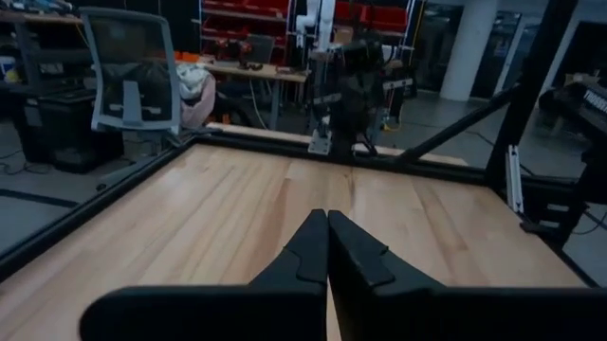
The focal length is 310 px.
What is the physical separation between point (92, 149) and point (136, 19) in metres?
1.026

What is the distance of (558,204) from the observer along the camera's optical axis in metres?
0.717

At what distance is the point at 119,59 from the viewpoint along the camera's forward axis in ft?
5.764

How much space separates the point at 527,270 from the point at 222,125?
0.772 metres

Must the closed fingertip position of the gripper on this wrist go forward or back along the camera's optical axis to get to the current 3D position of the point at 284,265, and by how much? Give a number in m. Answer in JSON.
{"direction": "back", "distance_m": 0.043}

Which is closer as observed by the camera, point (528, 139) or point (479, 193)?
point (479, 193)

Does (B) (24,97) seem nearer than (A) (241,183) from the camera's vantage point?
No

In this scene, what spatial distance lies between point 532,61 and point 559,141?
15.363 ft

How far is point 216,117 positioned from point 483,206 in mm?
2343

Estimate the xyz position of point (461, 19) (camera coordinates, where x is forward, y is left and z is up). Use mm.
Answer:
(4350, -2223, 2211)

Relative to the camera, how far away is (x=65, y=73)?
9.386 feet

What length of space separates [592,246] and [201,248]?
2636mm

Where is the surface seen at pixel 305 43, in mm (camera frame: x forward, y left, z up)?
(2701, 1, 1154)

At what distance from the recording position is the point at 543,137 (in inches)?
169.94

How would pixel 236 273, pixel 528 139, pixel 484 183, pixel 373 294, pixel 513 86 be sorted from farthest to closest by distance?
pixel 528 139 > pixel 484 183 > pixel 513 86 > pixel 236 273 > pixel 373 294

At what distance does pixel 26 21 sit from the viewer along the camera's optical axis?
2.572 m

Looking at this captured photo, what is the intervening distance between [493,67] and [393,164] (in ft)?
16.274

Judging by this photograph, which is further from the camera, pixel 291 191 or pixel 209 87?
pixel 209 87

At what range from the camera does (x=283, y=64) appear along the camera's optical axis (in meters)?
3.318

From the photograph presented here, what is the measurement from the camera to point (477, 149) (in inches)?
130.31

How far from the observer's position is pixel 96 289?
33.6 centimetres

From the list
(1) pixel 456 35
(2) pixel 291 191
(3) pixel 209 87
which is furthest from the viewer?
(1) pixel 456 35

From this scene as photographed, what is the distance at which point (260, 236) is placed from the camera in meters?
0.455

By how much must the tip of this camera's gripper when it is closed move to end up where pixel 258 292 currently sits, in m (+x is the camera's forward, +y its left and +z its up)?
(-0.074, 0.016, 0.005)

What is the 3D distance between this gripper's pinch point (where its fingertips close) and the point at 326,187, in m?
0.515

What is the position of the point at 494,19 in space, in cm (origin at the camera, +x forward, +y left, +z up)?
(434.3, -269.7, 221.1)

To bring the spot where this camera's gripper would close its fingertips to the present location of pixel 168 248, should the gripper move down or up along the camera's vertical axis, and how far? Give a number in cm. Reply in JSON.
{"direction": "down", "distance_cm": 8.1}
